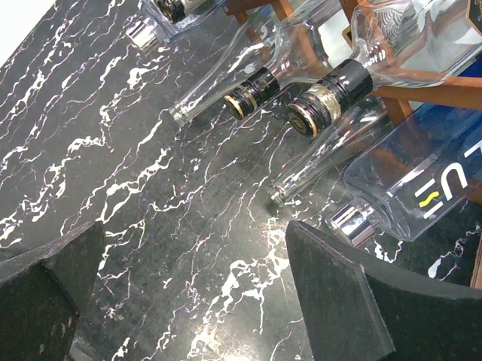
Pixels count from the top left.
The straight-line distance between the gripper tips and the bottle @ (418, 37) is 19.2 centimeters.
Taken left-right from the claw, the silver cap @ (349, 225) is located 12.4 centimeters to the right.
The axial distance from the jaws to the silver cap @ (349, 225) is 5.9 centimeters.
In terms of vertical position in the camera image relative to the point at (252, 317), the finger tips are further up.
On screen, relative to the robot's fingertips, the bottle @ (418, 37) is higher.
